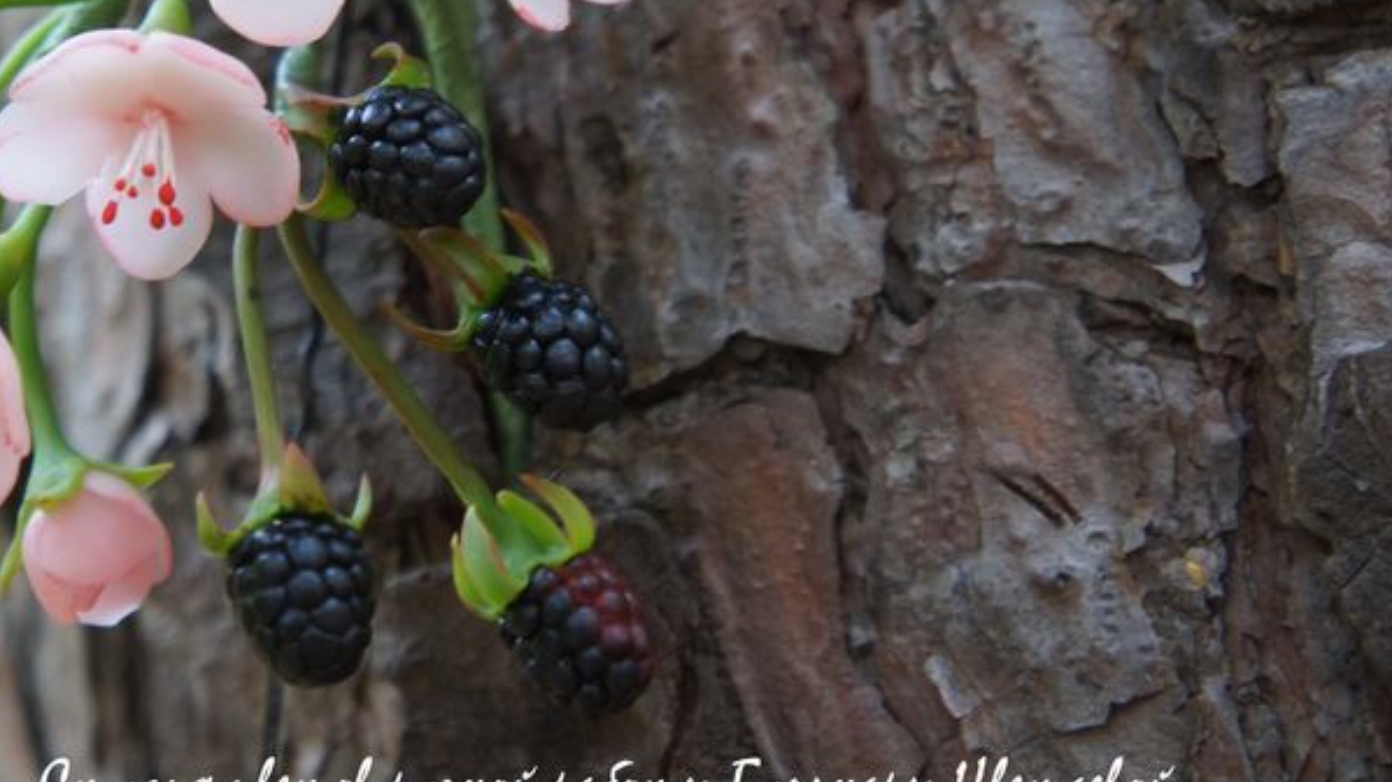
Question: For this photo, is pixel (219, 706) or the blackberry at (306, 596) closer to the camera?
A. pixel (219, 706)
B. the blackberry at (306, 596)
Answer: B

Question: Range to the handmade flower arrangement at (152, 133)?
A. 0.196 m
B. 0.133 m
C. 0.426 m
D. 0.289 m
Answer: A

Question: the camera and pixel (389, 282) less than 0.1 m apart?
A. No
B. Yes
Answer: A

